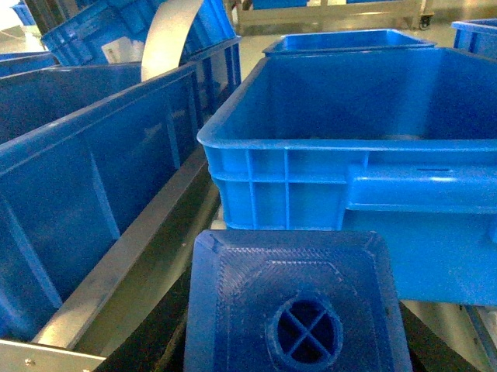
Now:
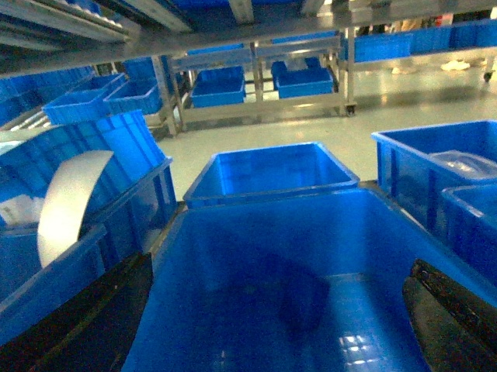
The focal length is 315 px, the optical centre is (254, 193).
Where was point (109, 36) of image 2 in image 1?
out of view
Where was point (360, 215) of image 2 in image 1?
[432, 73]
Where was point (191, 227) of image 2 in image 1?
[272, 70]
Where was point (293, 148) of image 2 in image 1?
[365, 33]
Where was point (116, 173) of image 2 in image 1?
[200, 30]
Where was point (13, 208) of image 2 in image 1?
[116, 50]
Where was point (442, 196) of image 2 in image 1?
out of view
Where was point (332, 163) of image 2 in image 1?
[407, 39]
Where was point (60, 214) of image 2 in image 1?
[163, 45]
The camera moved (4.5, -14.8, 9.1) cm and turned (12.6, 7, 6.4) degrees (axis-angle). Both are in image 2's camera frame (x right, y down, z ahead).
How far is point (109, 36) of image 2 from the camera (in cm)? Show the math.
Same point in image 1: out of view, so can't triangulate
Estimated depth: about 68.0 cm
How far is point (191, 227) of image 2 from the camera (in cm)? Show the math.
Same point in image 1: (272, 70)
Lens distortion: small
Corrected for the turn = (272, 70) rotated by (-12.6, -7, -6.4) degrees = (224, 145)
Shift in y = 145 - 227 = -82 px
Pixels from centre = 145 - 193 = -48 px
Depth = (focal length * move down - pixels from centre * move ahead) / shift = (315 * (-14.8) - (-48) * 9.1) / (-82) = (-4662 - (-436.8)) / (-82) = -4225.2 / (-82) = 51.5 cm
